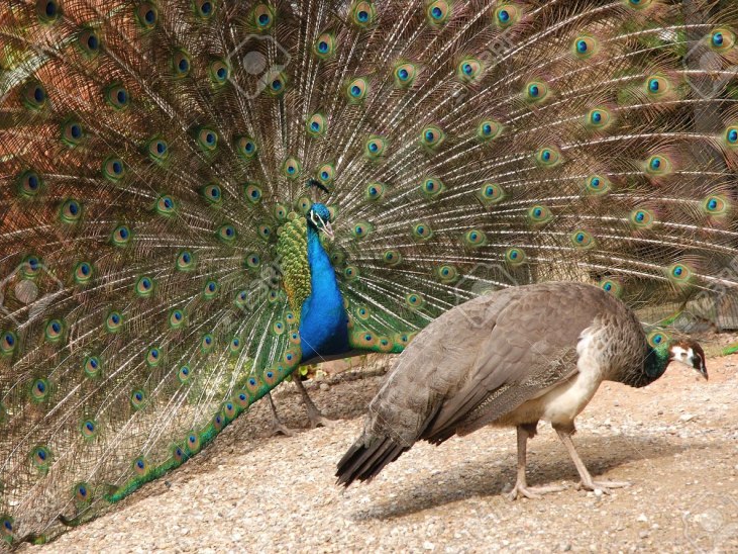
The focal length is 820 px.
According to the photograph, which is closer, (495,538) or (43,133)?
(495,538)

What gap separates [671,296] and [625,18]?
68.4 inches

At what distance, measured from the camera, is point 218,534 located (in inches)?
172

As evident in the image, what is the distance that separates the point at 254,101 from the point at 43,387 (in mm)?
2175

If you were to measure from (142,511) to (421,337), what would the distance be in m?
2.20

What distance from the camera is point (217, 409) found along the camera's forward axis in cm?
503

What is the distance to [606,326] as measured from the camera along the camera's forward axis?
3.65 meters

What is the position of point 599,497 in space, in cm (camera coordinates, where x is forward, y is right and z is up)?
(371, 104, -100)

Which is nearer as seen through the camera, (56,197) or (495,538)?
(495,538)

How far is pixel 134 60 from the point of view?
476 cm

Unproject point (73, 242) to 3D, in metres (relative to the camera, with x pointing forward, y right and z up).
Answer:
(4.81, -1.74, 0.20)

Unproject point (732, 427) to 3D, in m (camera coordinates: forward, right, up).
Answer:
(4.55, 2.02, -0.83)

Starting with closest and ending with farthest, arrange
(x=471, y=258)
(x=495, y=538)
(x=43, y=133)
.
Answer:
(x=495, y=538) → (x=43, y=133) → (x=471, y=258)

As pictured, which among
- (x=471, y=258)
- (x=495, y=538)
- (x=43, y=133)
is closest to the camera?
(x=495, y=538)

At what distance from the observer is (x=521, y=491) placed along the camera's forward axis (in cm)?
387

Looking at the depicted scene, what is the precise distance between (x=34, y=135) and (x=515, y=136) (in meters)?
2.86

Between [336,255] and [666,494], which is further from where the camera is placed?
[336,255]

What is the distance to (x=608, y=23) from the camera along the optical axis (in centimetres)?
503

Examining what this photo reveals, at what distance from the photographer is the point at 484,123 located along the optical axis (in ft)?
17.1

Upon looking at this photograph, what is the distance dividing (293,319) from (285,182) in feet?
3.02

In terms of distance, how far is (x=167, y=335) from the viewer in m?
5.13

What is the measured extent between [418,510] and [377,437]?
1.91ft

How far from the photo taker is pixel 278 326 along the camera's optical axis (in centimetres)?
540
